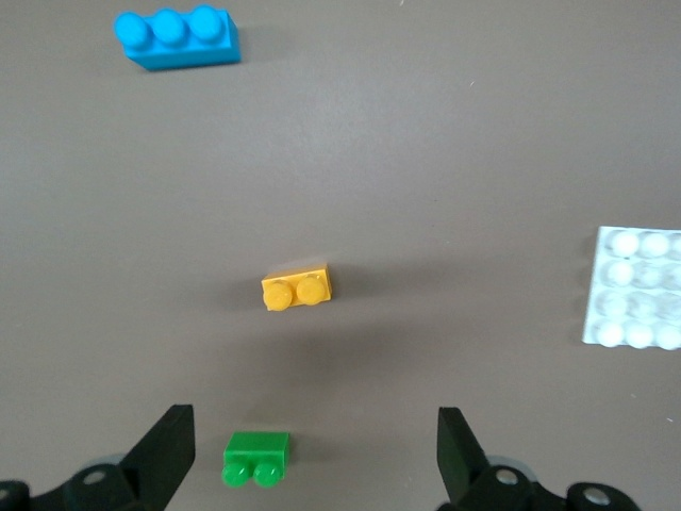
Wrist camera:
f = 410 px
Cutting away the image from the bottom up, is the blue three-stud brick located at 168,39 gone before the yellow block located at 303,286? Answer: no
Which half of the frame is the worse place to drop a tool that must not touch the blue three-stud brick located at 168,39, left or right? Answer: left
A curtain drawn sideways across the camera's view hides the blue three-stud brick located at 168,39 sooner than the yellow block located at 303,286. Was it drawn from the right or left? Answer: left
